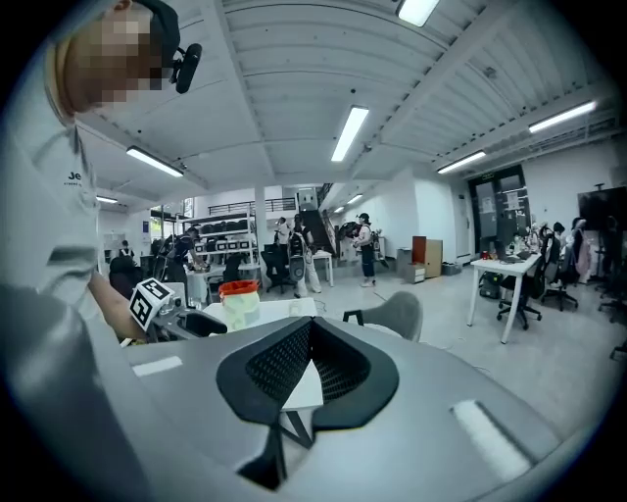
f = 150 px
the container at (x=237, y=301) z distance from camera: 2.0 feet
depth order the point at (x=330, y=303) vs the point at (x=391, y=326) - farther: the point at (x=330, y=303)
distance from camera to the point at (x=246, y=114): 4.6 feet
